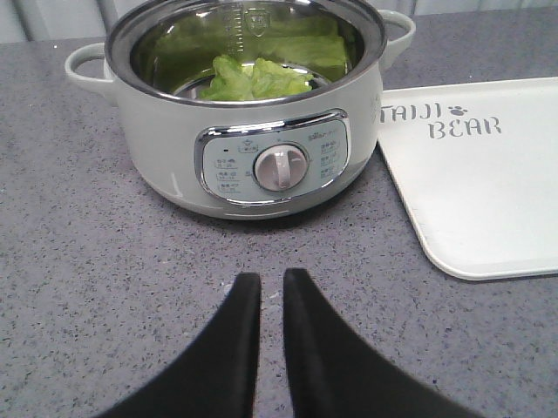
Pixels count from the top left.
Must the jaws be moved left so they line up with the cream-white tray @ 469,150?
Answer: No.
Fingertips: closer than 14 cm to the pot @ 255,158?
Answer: No.
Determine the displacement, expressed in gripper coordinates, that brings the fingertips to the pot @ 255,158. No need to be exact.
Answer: Move 1 cm to the left, 2 cm down and 19 cm forward.
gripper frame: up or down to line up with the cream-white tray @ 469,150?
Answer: Move down.
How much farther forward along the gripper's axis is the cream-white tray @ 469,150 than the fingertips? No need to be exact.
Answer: Looks like 33 cm.
